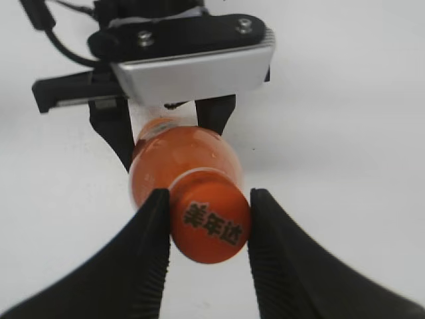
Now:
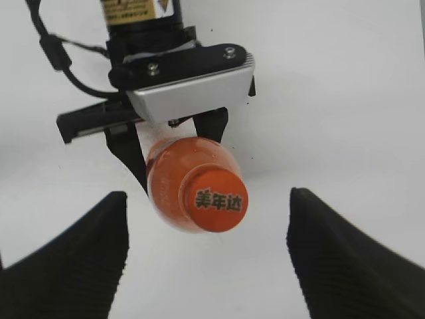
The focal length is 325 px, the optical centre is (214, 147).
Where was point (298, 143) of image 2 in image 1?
[306, 137]
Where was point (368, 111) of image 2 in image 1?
[387, 110]
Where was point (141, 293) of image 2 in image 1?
hidden
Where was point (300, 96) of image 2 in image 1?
[315, 85]
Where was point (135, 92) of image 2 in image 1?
[120, 66]
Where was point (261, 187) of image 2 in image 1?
[261, 180]
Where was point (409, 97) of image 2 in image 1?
out of view
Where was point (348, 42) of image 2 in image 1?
[375, 30]
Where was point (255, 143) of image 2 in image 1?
[260, 132]
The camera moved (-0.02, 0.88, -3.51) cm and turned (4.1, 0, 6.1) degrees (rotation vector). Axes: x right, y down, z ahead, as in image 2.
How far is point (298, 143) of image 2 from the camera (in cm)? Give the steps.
Same point in image 1: (306, 137)
Lens distortion: small
Corrected for the turn = (306, 137) rotated by (-4.1, 0, -6.1) degrees = (306, 151)
Shift in x = 306 − 298 = 8 px, too small to triangulate
Estimated depth ≈ 41.3 cm
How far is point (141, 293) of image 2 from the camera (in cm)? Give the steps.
Same point in image 1: hidden, so can't triangulate
Estimated depth ≈ 37.8 cm
